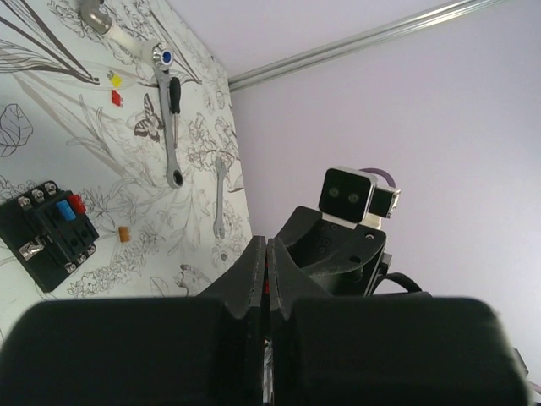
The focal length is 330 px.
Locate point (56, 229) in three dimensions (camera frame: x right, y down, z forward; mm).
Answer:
(-194, 23, 296)

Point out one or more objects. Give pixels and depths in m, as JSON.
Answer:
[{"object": "combination wrench", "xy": [219, 199], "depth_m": 0.681}, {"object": "silver ratchet wrench", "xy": [166, 118], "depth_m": 0.548}, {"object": "fuse box", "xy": [46, 233], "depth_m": 0.289}]

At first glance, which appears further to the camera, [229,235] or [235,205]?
[235,205]

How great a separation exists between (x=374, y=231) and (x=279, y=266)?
0.500 feet

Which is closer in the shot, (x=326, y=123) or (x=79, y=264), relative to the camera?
(x=79, y=264)

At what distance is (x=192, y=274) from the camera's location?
20.71 inches

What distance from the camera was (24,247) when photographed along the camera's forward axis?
280mm

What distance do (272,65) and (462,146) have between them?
513mm

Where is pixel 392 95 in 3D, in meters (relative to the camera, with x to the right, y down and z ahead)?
(0.296, -0.265, 0.800)

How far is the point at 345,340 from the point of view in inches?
1.22

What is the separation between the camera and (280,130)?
0.87 meters

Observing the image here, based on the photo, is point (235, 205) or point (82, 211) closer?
point (82, 211)

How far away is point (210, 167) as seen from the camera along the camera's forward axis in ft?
2.22

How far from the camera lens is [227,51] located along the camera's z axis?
0.82 m

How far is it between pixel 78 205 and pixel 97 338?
0.33 metres

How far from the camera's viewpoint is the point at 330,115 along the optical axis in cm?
83.8

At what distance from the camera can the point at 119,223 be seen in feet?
1.31

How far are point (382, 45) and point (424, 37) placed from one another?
97 millimetres
